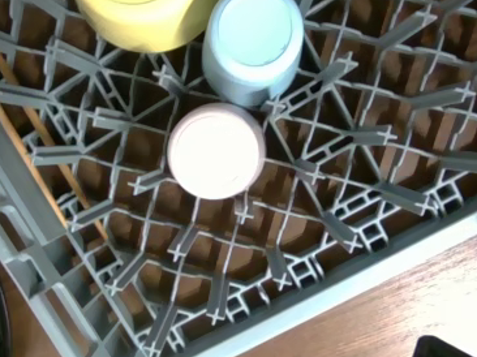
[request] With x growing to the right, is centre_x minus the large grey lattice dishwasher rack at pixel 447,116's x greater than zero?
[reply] No
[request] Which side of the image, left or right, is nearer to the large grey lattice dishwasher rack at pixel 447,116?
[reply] Right
